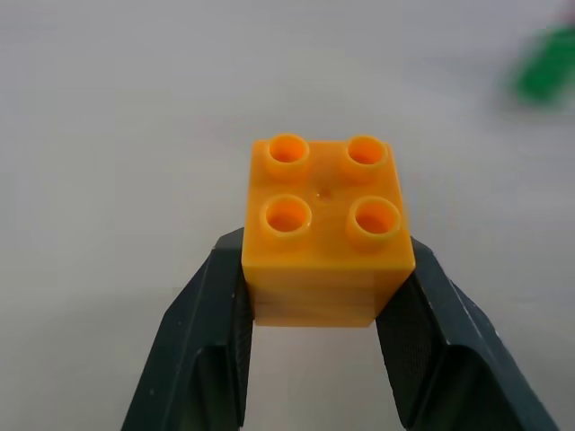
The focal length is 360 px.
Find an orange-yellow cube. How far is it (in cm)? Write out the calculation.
Position in the image: (328, 251)
Opposite edges: (245, 229), (408, 232)
Size in pixels = √((408 − 245)² + (232 − 229)²) = 163 px
Actual size ≈ 3.3 cm
Depth = focal length × actual size ÷ size in pixels = 360 × 3.3 ÷ 163 = 7.3 cm
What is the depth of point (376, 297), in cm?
7.6
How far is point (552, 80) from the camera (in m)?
0.217
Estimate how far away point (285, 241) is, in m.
0.067
